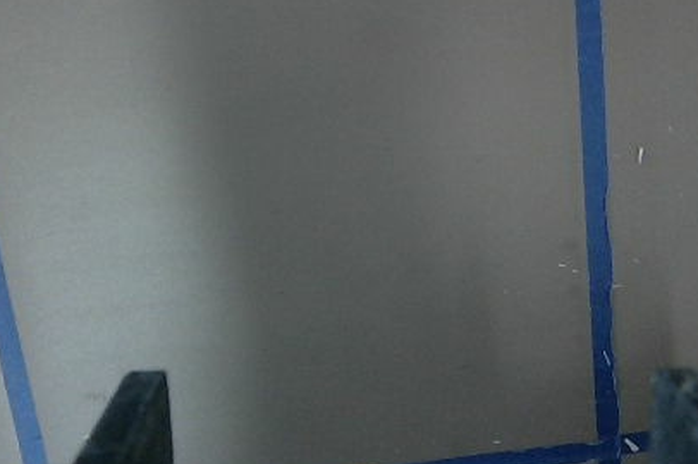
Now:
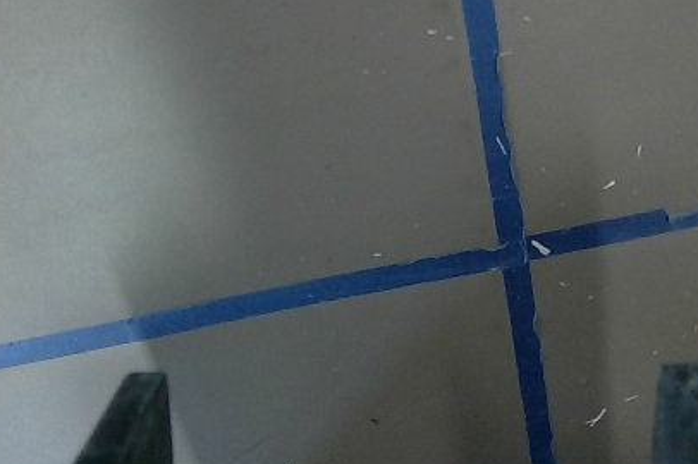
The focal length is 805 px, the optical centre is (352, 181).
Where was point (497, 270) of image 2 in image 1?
[594, 462]
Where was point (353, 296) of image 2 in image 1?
out of view
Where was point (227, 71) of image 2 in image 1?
[395, 283]
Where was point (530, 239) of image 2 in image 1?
[623, 437]
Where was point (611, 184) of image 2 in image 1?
hidden
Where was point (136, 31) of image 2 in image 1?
[327, 247]
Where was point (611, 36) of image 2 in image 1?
out of view
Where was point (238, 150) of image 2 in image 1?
[393, 346]
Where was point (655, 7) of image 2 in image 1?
out of view
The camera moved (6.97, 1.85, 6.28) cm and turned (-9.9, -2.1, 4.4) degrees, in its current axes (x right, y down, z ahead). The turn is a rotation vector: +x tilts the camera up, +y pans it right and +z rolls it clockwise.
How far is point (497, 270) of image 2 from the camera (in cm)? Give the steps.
Match in image 1: (594, 462)
Lens distortion: small
Without the rotation = (594, 462) rotated by (9.9, 2.1, -4.4) degrees = (631, 296)
Parallax in x = 631 - 497 = 134 px
Pixels from centre = 631 - 352 = 279 px
Depth = (focal length · move right - pixels from centre · move ahead) / parallax = (805 · 6.97 - 279 · 6.28) / 134 = (5610.85 - 1752.12) / 134 = 3858.73 / 134 = 28.8 cm
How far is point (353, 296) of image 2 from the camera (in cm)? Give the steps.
Match in image 1: out of view, so can't triangulate
Estimated depth ≈ 28.9 cm
